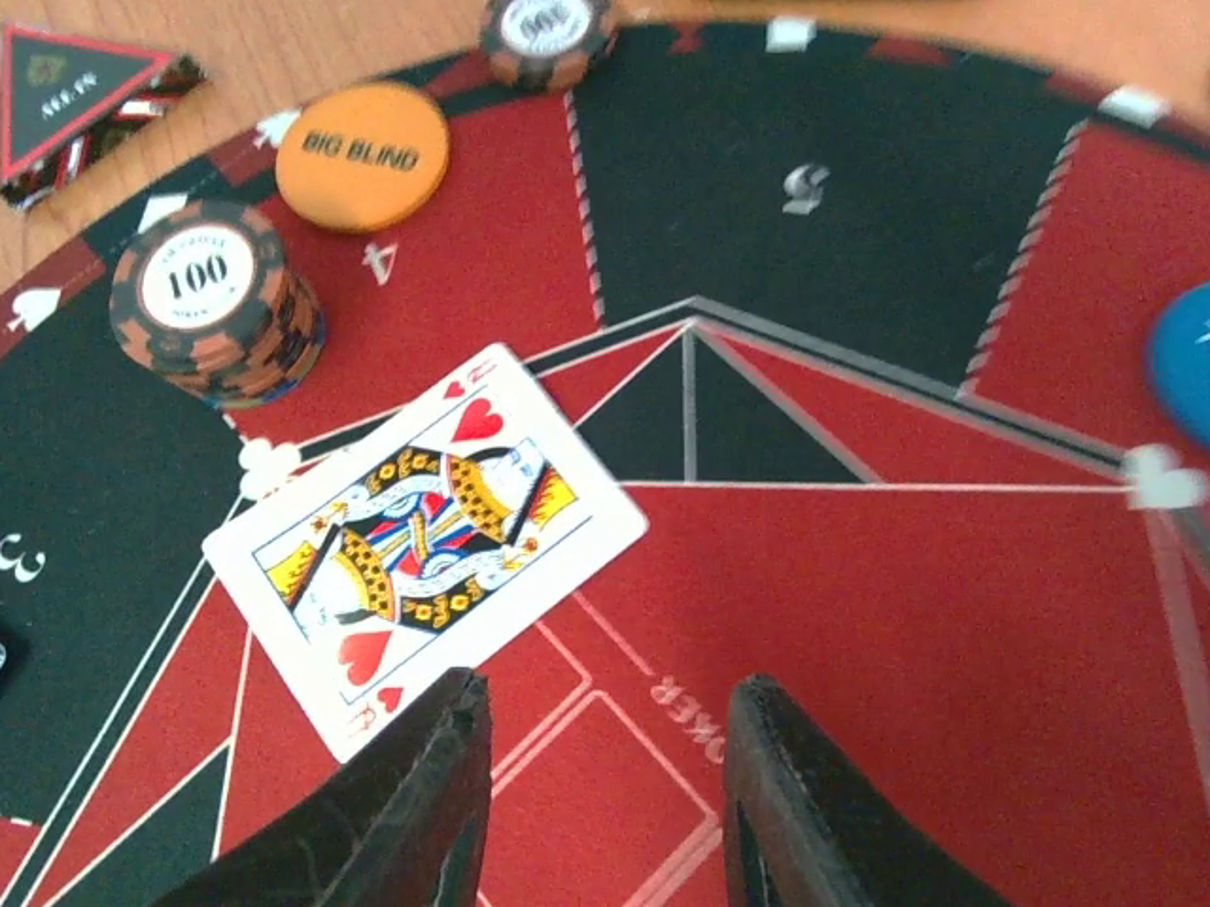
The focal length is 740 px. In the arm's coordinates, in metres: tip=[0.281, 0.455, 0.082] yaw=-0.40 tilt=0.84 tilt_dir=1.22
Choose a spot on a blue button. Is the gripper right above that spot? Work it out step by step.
Blue button: pixel (1178, 358)
Where the gripper would land: (634, 712)
Offset right in the image ≈ 0.128 m
Offset up in the image ≈ 0.077 m
Image right, in the arm's axes = (cos(yaw), sin(yaw)) = (cos(-0.40), sin(-0.40)) = (0.921, -0.389)
Image up, in the arm's axes = (-sin(yaw), cos(yaw)) = (0.389, 0.921)
Move = offset right * image right + offset up * image up = 0.128 * (0.921, -0.389) + 0.077 * (0.389, 0.921) = (0.148, 0.021) m
New position = tip + move = (0.281, 0.455) + (0.148, 0.021) = (0.429, 0.476) m
Length of the move = sqrt(0.148^2 + 0.021^2) = 0.149 m
Lined up (within 0.02 m)? 0.149 >= 0.02, so no
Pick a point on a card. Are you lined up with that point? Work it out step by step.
Card: pixel (397, 565)
Where the gripper would land: (634, 712)
Offset right in the image ≈ -0.054 m
Offset up in the image ≈ 0.032 m
Image right, in the arm's axes = (cos(yaw), sin(yaw)) = (cos(-0.40), sin(-0.40)) = (0.921, -0.389)
Image up, in the arm's axes = (-sin(yaw), cos(yaw)) = (0.389, 0.921)
Move = offset right * image right + offset up * image up = -0.054 * (0.921, -0.389) + 0.032 * (0.389, 0.921) = (-0.037, 0.050) m
New position = tip + move = (0.281, 0.455) + (-0.037, 0.050) = (0.244, 0.505) m
Length of the move = sqrt((-0.037)^2 + 0.050^2) = 0.062 m
Lined up (within 0.02 m)? 0.062 >= 0.02, so no
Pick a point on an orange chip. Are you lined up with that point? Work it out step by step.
Orange chip: pixel (363, 159)
Where the gripper would land: (634, 712)
Offset right in the image ≈ -0.073 m
Offset up in the image ≈ 0.145 m
Image right, in the arm's axes = (cos(yaw), sin(yaw)) = (cos(-0.40), sin(-0.40)) = (0.921, -0.389)
Image up, in the arm's axes = (-sin(yaw), cos(yaw)) = (0.389, 0.921)
Move = offset right * image right + offset up * image up = -0.073 * (0.921, -0.389) + 0.145 * (0.389, 0.921) = (-0.011, 0.162) m
New position = tip + move = (0.281, 0.455) + (-0.011, 0.162) = (0.270, 0.617) m
Length of the move = sqrt((-0.011)^2 + 0.162^2) = 0.162 m
Lined up (within 0.02 m)? 0.162 >= 0.02, so no
